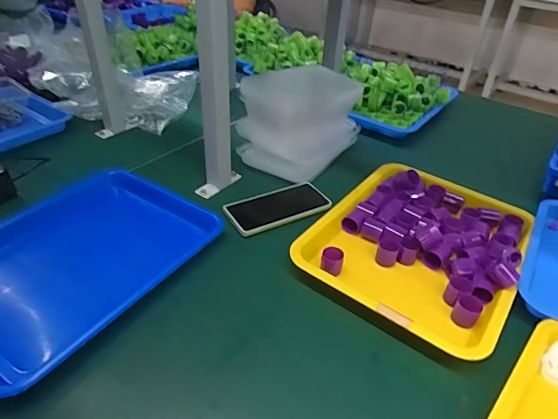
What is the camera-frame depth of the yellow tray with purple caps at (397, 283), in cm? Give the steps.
Edge pixels: (295, 240), (505, 324)
Actual size across the line of sight ≈ 31.9 cm
Size in pixels = sqrt((505 - 295)^2 + (324 - 240)^2) = 226 px
Focal length ≈ 410 px
Depth = focal length * actual size / size in pixels = 410 * 31.9 / 226 = 57.9 cm
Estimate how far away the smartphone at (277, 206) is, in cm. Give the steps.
Edge pixels: (232, 223), (323, 193)
Actual size across the line of sight ≈ 15.2 cm
Size in pixels = sqrt((323 - 232)^2 + (223 - 193)^2) = 96 px
Depth = focal length * actual size / size in pixels = 410 * 15.2 / 96 = 64.9 cm
